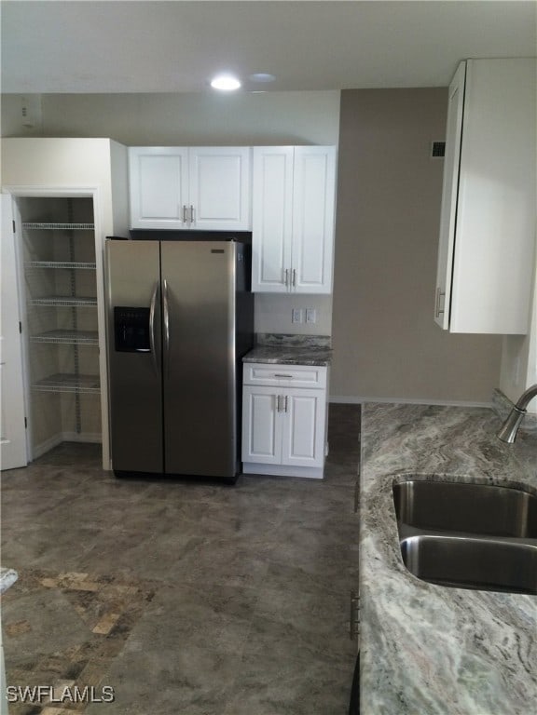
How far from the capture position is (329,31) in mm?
1861

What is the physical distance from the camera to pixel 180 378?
12.8 feet

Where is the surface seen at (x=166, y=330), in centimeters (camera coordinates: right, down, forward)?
(-70, -19, 381)

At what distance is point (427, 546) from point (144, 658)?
137cm

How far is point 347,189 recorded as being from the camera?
235 inches

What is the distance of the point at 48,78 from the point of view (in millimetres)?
2543

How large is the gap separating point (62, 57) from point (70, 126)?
2334mm

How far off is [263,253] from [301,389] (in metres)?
1.05

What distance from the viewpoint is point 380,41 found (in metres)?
1.95

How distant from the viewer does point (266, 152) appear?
4.00m

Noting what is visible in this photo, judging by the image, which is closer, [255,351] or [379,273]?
[255,351]

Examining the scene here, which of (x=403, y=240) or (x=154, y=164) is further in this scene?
(x=403, y=240)

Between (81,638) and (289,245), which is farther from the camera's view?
(289,245)

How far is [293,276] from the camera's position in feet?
13.5

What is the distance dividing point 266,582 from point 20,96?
4.01 m

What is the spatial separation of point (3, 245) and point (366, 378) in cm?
394

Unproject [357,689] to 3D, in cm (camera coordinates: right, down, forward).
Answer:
(28, 106, 176)

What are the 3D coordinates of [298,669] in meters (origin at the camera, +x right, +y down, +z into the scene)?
(0.12, 1.24, 2.19)

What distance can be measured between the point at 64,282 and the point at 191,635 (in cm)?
329

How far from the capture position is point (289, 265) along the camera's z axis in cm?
411

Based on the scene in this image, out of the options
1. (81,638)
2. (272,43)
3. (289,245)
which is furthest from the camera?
(289,245)

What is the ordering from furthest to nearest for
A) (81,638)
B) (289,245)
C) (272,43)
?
1. (289,245)
2. (81,638)
3. (272,43)

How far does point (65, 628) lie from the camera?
2422mm
